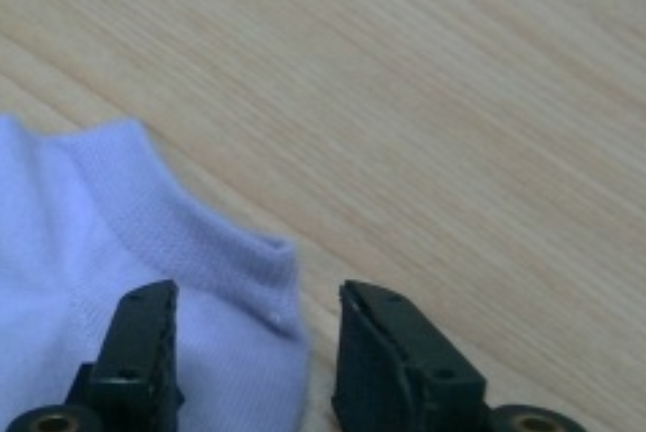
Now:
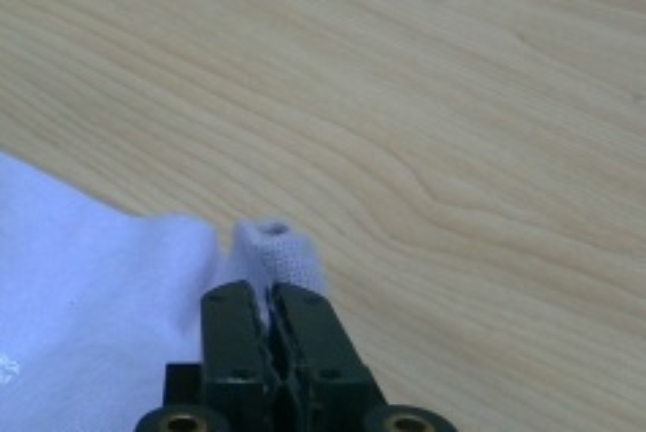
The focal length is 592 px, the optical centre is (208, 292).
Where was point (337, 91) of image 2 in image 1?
[599, 325]
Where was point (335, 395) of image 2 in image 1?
on the gripper
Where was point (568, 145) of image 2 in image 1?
out of view
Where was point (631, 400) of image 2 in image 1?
out of view
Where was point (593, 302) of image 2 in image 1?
out of view
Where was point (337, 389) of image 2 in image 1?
on the gripper
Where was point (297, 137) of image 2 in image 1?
out of view
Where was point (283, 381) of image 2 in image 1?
on the gripper
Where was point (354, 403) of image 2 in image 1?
on the gripper
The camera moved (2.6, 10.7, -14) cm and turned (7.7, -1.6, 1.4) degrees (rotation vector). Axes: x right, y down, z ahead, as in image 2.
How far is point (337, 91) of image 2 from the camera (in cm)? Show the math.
Match in image 1: (599, 325)
Lens distortion: small
With the camera's turn undone = (599, 325) rotated by (-7.7, 1.6, -1.4) degrees = (631, 397)
Shift in y = 397 - 91 = 306 px
Pixels from centre = 397 - 292 = 105 px
Depth = (focal length × move down - pixels from centre × move ahead) / shift = (592 × 10.7 - 105 × (-14)) / 306 = (6334.4 - (-1470)) / 306 = 7804.4 / 306 = 25.5 cm
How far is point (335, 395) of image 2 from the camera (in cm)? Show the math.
Match in image 1: it moves with the camera, so can't triangulate
Depth ≈ 7.5 cm
